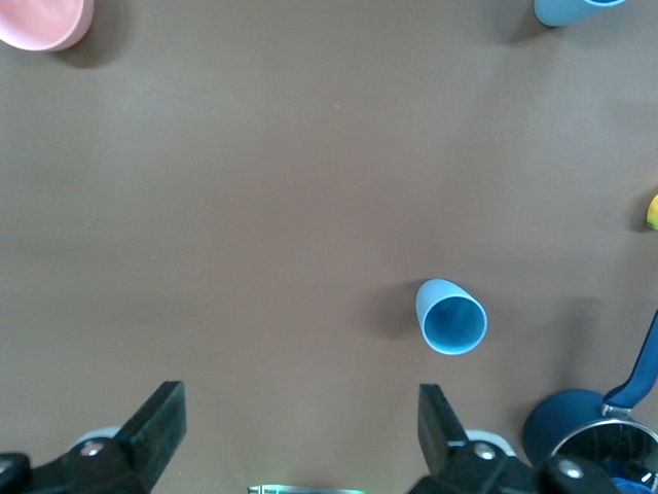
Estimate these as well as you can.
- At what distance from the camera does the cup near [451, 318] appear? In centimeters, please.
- 55.2 centimeters
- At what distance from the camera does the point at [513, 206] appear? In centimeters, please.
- 54.9 centimeters
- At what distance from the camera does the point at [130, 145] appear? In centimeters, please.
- 54.5 centimeters
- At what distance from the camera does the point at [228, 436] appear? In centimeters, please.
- 64.8 centimeters
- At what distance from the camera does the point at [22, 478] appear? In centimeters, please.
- 9.8 centimeters
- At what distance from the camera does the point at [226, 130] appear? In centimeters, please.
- 53.7 centimeters
